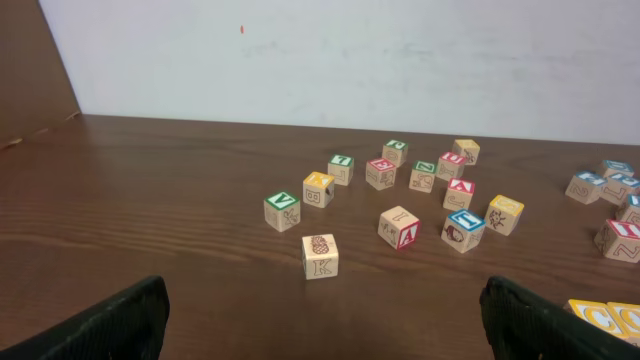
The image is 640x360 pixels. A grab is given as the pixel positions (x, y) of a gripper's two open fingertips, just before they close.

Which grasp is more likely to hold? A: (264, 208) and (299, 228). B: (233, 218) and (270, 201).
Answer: A

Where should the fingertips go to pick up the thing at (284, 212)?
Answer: [[260, 236], [304, 203]]

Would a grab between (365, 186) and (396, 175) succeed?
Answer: Yes

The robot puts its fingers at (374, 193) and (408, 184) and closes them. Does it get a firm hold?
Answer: No

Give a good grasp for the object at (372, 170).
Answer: [[362, 187], [402, 176]]

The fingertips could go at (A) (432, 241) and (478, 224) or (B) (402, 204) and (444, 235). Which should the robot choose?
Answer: A

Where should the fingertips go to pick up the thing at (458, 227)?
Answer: [[426, 222], [498, 252]]

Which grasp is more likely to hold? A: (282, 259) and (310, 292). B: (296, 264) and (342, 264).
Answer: B

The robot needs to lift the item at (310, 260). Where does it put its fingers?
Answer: [[292, 267], [345, 260]]

